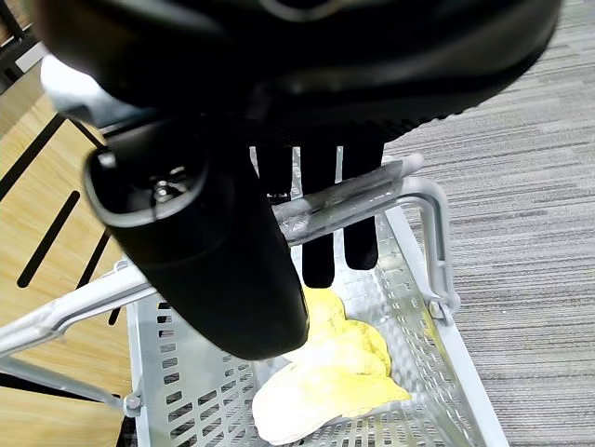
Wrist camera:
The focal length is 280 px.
Input: At what distance from the camera does the surface at (543,181) appear? Roughly is fine.
Output: Approx. 71 centimetres.
Input: Quick sanity check: the surface at (592,196) more than 100 centimetres out from the camera? (yes/no)
Output: No.
Input: Estimate how far from the lens the surface at (150,434) is. Roughly is fine.
Output: Approx. 25 centimetres.
Input: Who's closer to the camera, the surface at (199,195) or the surface at (567,371)?
Output: The surface at (199,195).
Input: Distance of the surface at (498,331) from camera < 90 centimetres? (yes/no)
Output: Yes.
